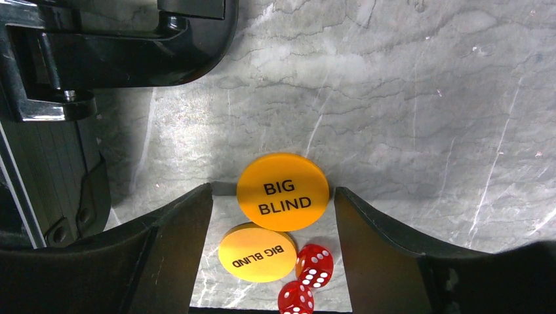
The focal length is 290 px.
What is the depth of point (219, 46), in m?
0.105
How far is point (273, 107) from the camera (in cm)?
13.0
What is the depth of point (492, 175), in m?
0.144
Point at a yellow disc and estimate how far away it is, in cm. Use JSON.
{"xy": [282, 184], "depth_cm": 14.7}
